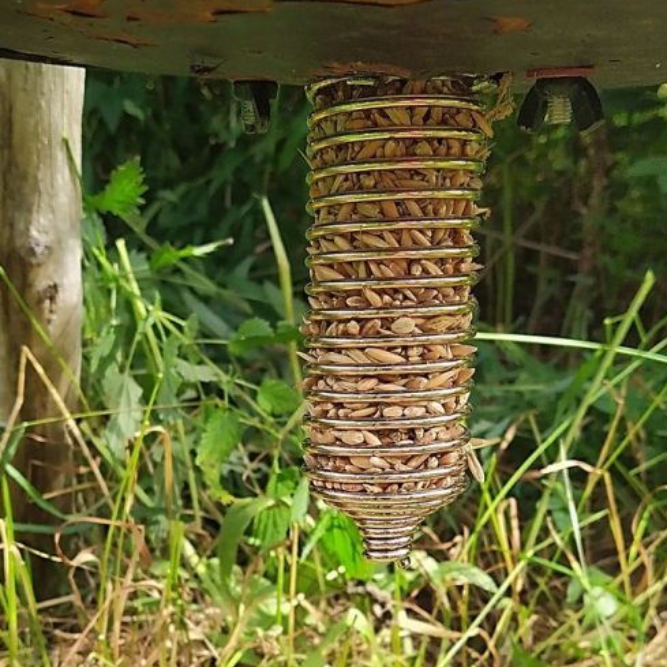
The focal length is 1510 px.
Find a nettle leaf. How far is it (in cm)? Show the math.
Pixel: (218, 446)
Edges: (210, 490), (227, 409)
Apparent size = sqrt((227 - 210)^2 + (490 - 409)^2) = 83 px
Actual size: about 3.6 cm
Depth = focal length * actual size / apparent size = 1510 * 3.6 / 83 = 65.5 cm
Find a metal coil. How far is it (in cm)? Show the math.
Pixel: (385, 295)
Edges: (385, 557), (393, 78)
Apparent size = sqrt((393 - 385)^2 + (557 - 78)^2) = 479 px
Actual size: about 14.7 cm
Depth = focal length * actual size / apparent size = 1510 * 14.7 / 479 = 46.3 cm
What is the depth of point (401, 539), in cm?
48.8
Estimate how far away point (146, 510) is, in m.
0.732
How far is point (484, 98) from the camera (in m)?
0.475
